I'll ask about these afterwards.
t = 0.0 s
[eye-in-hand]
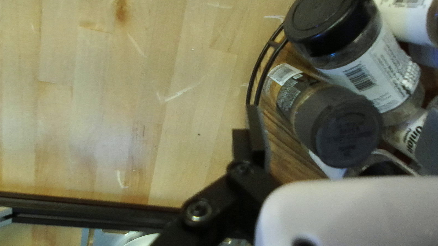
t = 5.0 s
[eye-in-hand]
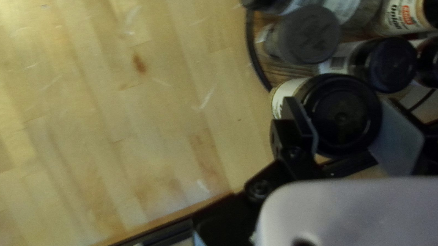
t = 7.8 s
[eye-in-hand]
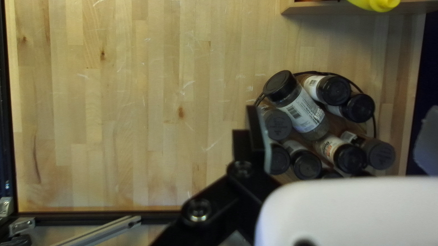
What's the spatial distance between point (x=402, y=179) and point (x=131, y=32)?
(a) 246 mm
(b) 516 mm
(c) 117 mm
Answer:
b
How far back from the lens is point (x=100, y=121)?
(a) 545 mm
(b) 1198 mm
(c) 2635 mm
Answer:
a
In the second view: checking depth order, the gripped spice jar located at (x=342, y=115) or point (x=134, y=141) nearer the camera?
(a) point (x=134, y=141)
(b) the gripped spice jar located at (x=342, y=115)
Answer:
b
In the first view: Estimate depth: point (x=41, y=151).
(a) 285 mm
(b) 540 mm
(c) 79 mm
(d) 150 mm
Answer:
a
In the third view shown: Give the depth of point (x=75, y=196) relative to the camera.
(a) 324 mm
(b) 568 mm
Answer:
b
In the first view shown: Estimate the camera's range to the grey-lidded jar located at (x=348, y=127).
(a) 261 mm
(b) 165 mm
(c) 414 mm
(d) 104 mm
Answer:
b
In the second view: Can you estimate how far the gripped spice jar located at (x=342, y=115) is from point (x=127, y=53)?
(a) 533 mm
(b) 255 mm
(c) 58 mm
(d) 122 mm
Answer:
b
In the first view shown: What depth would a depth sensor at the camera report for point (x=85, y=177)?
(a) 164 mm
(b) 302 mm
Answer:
b
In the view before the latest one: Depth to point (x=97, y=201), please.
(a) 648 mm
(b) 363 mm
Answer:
b
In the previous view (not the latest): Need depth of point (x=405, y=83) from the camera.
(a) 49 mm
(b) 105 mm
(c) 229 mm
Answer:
c
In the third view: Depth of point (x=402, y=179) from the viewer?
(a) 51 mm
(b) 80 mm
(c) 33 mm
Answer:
b
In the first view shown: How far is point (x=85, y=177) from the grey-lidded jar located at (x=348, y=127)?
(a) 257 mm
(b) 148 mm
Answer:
a
